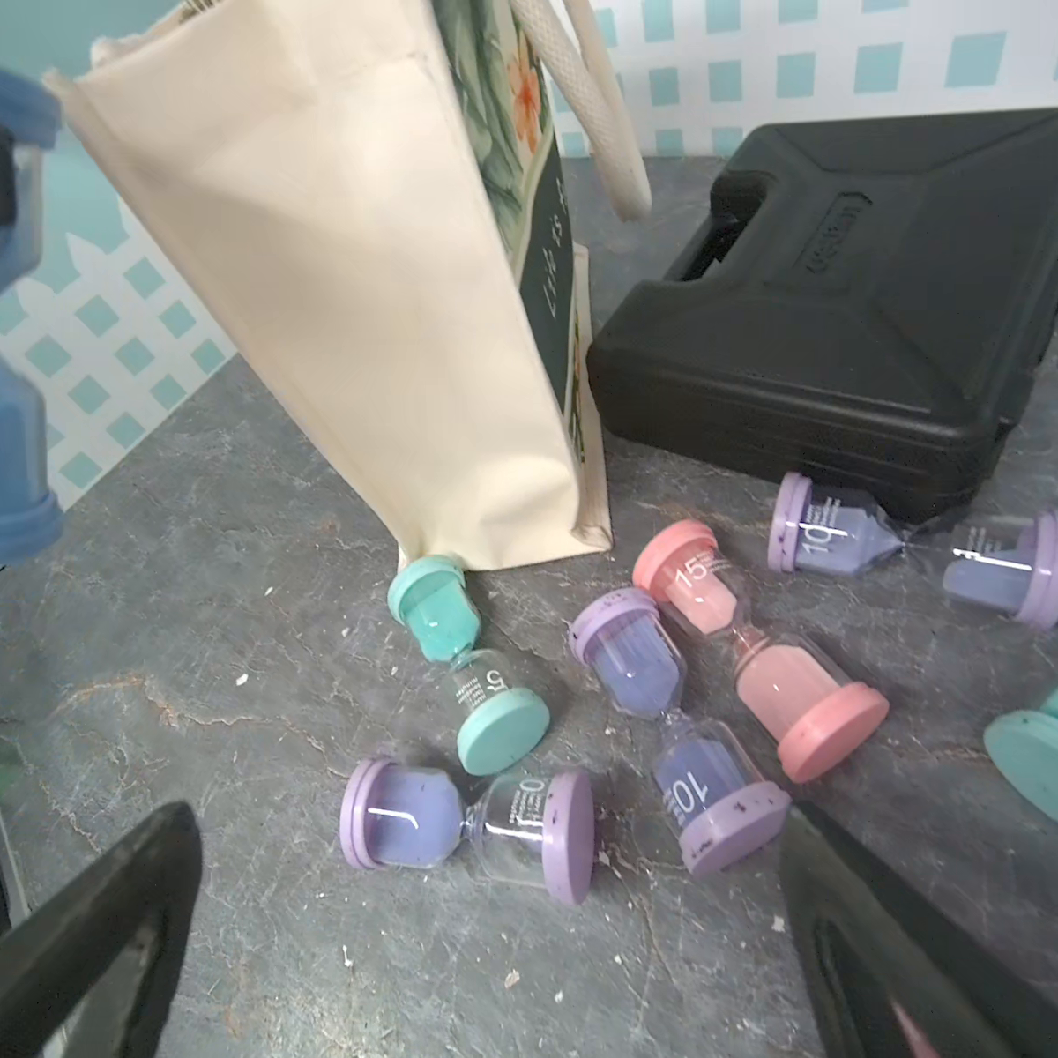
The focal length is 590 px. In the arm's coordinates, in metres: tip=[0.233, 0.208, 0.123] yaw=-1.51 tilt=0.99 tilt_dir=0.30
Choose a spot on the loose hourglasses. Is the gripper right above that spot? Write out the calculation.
Loose hourglasses: at (756, 659)
Where the gripper would land: (629, 848)
Gap right in the image ≈ 0.054 m
Gap up in the image ≈ 0.060 m
Image right, in the arm's axes = (cos(yaw), sin(yaw)) = (cos(-1.51), sin(-1.51)) = (0.061, -0.998)
Image up, in the arm's axes = (-sin(yaw), cos(yaw)) = (0.998, 0.061)
Move = gap right × image right + gap up × image up = 0.054 × (0.061, -0.998) + 0.060 × (0.998, 0.061) = (0.063, -0.050) m
Goal = tip + move = (0.233, 0.208) + (0.063, -0.050) = (0.296, 0.158) m
Length of the move = √(0.063² + (-0.050)²) = 0.080 m
Lined up (within 0.02 m)? 0.080 ≥ 0.02, so no
